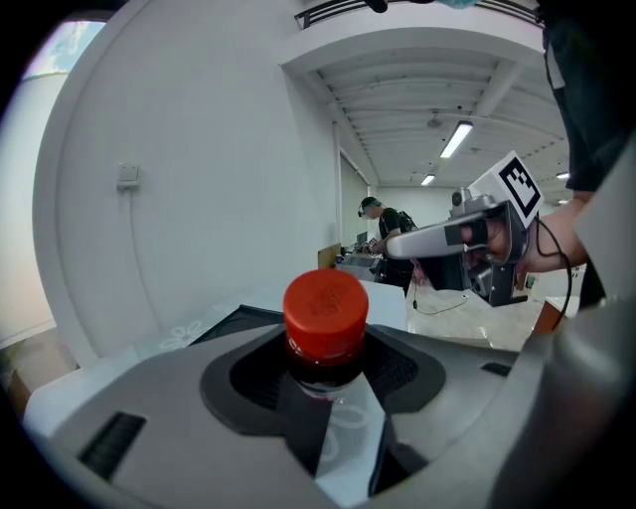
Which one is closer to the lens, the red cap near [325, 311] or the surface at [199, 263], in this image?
Should be the red cap near [325, 311].
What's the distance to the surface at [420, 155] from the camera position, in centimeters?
Maybe 297.0 centimeters.
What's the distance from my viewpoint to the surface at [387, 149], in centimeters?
About 299.1 centimeters.
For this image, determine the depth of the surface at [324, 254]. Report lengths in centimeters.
It's 174.2 centimeters away.
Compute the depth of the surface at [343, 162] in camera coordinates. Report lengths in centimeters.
285.2 centimeters, roughly.
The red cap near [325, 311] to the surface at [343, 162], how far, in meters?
roughly 3.407 meters
